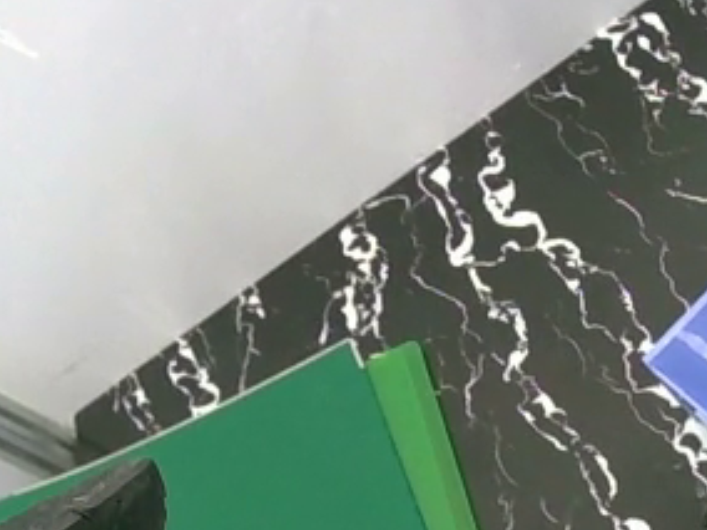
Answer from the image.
1. how far away is the spot at (449, 518) from the camera in this shot
Give it in inches. Format: JSON
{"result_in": 20.9}
2. What depth would a depth sensor at the camera report for the spot at (13, 309) (inches)? Format: JSON
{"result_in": 27.5}
3. What's the depth to the spot at (484, 255) (inches)? Format: JSON
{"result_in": 24.9}
